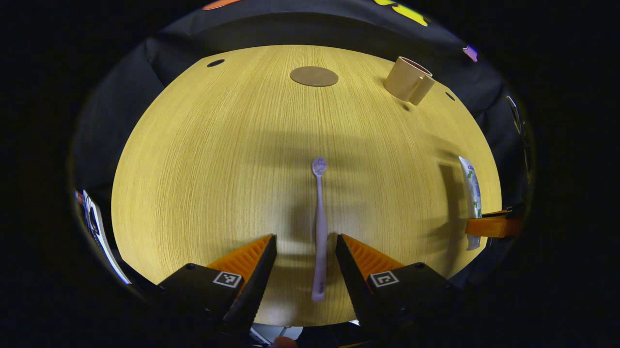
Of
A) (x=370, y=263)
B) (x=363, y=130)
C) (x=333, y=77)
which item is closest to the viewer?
(x=370, y=263)

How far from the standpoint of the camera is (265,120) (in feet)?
0.602

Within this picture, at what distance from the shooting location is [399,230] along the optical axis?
0.149m

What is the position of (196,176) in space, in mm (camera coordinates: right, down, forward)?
(-139, 1, 151)

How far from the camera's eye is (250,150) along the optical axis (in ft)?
0.550

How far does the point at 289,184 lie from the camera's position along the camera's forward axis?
15.9 centimetres

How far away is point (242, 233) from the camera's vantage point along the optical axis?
0.138 meters

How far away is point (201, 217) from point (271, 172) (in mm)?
102

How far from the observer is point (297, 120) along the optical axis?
18.7 cm

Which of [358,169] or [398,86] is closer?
[358,169]

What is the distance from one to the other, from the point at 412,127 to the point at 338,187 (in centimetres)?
18.2

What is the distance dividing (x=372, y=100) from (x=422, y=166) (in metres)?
0.145

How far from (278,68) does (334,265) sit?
0.375 m

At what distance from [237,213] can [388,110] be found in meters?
0.274

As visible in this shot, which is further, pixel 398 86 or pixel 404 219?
pixel 398 86

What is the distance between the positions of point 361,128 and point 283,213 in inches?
6.13

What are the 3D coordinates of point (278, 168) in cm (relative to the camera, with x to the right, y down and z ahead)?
(-3.3, -0.9, 16.4)

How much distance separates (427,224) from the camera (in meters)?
0.153

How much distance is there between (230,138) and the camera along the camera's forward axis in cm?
17.1

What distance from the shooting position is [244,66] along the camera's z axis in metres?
0.236

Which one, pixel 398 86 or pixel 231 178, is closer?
pixel 231 178

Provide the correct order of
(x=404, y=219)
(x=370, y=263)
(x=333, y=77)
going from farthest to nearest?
(x=333, y=77), (x=404, y=219), (x=370, y=263)

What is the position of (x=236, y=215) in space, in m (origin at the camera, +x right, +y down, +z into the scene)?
(-0.077, 0.048, 0.144)
